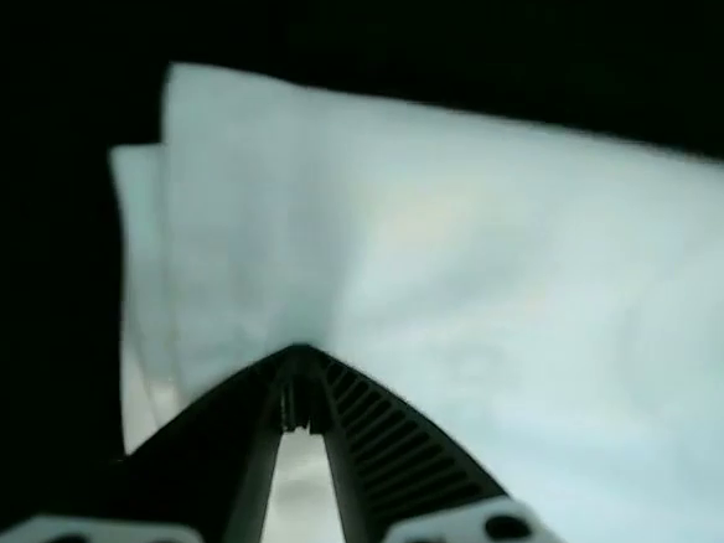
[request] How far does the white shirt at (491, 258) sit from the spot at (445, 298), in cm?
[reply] 1.8
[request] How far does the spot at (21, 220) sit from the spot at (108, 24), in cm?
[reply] 5.3
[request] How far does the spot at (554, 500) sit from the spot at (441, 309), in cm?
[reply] 7.7
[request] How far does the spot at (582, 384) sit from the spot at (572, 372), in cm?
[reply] 0.6
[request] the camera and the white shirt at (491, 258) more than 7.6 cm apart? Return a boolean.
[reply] true
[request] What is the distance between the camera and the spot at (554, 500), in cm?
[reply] 18.2
